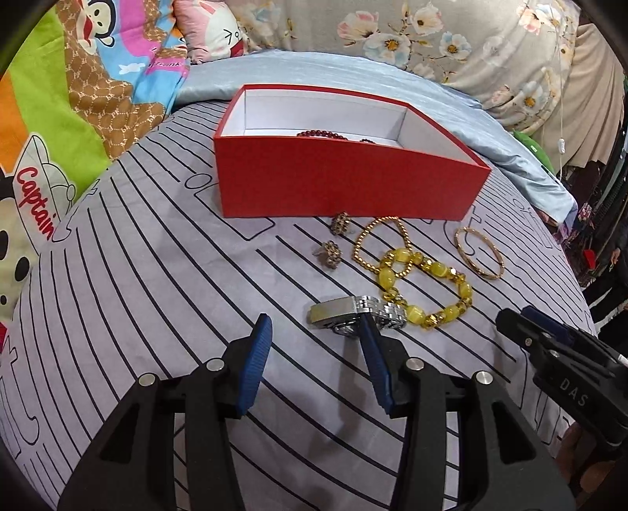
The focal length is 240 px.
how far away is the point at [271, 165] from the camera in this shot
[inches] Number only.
5.7
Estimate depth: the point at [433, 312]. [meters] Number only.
0.146
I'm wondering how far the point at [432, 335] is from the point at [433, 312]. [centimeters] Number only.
1.8
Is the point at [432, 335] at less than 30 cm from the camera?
yes
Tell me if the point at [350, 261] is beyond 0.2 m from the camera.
no
